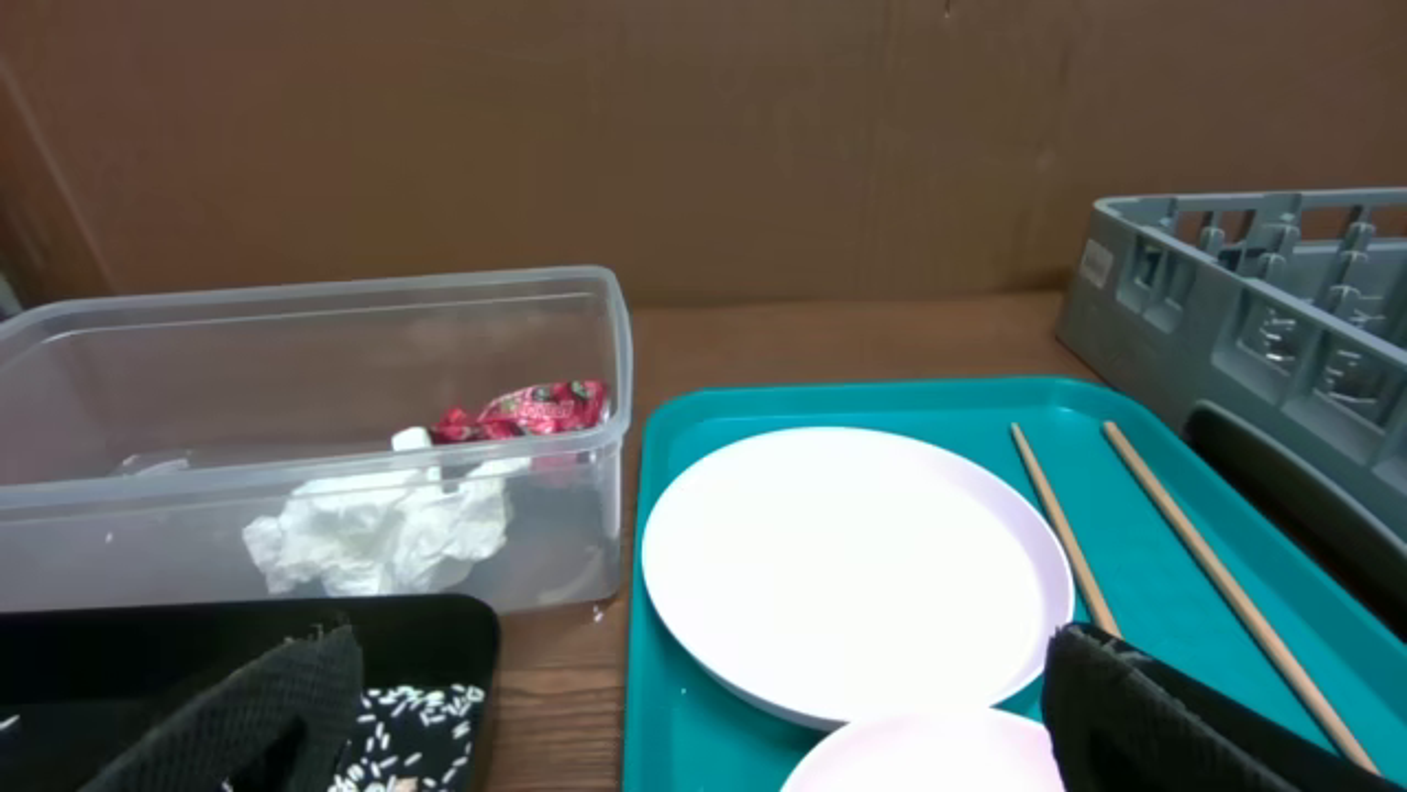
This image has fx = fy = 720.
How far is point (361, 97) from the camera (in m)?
0.529
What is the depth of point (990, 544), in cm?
33.7
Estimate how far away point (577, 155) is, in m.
0.555
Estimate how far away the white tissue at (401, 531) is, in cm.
26.9
